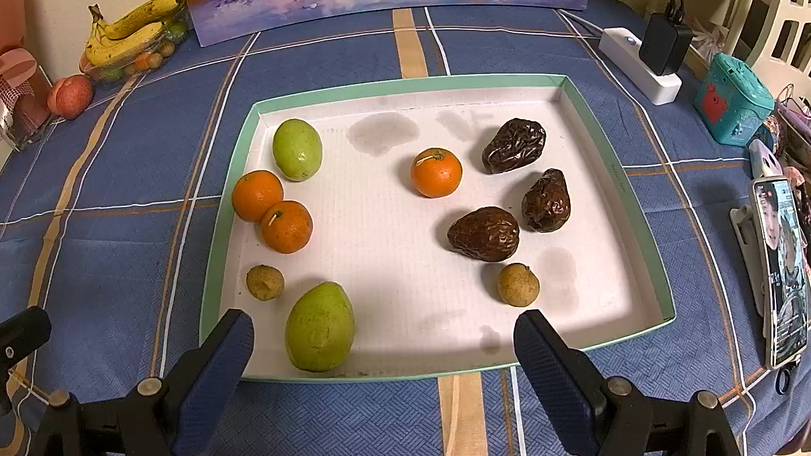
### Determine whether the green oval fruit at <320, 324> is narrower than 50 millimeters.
Yes.

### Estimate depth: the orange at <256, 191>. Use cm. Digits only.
23.7

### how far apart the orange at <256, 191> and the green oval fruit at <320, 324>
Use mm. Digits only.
109

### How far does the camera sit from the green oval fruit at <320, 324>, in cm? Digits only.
18.0

